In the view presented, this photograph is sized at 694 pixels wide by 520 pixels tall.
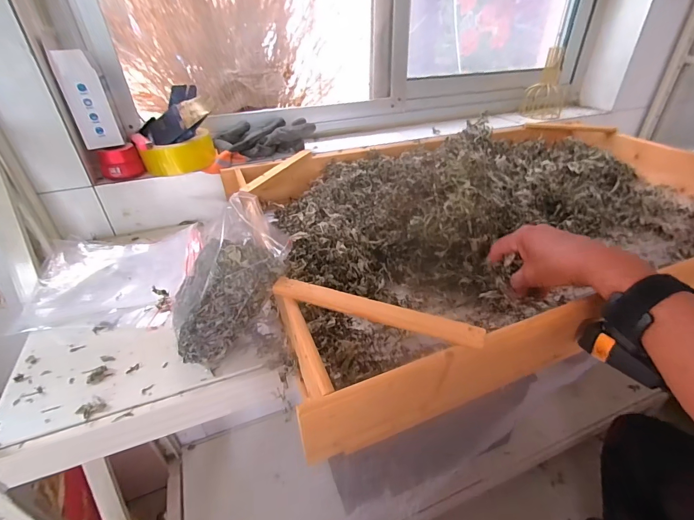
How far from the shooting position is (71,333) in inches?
17.64

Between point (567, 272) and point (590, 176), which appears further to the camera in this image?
point (590, 176)

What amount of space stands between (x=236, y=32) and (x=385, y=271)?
0.695 metres

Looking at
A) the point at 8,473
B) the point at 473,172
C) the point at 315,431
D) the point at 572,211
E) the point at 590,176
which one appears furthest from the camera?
the point at 590,176

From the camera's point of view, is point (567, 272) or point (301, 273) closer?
point (567, 272)

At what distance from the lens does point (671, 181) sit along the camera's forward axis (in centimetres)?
73.2

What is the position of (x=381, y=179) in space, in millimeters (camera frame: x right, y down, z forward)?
(65, -148, 665)

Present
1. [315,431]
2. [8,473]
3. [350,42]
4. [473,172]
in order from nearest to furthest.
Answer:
[315,431] < [8,473] < [473,172] < [350,42]

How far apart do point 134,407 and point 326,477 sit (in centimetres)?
69.8

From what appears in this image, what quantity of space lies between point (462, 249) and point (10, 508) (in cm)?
58.6

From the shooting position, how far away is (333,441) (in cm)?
29.3

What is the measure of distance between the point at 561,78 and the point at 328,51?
66.3 cm

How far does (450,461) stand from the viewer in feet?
2.861

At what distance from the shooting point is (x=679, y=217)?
628mm

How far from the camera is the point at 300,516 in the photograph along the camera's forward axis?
2.769 feet

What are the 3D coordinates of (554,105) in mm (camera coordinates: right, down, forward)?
(523, -387, 906)

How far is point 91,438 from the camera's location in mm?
343

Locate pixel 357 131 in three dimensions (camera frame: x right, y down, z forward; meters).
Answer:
(0.026, -0.294, 0.840)

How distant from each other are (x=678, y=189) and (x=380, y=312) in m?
0.783

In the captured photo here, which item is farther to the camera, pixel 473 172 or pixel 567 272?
pixel 473 172

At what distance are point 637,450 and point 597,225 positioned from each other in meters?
0.409

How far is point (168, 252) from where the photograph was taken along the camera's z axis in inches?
21.97

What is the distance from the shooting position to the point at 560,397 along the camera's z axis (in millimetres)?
1047
